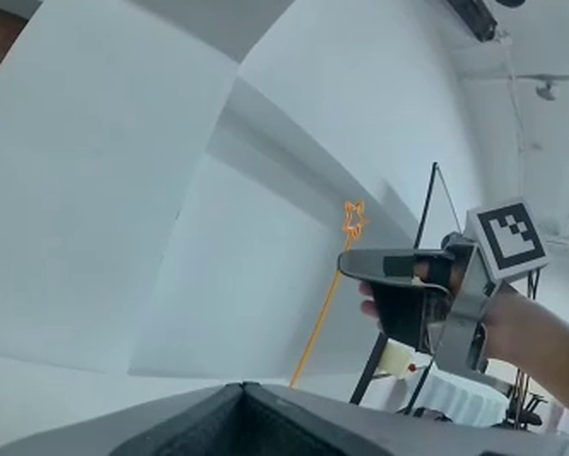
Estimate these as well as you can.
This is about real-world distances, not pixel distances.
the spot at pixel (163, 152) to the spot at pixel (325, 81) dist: 22.6 inches
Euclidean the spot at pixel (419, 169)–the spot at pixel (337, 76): 30.2 inches
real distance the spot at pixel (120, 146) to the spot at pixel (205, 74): 9.3 inches
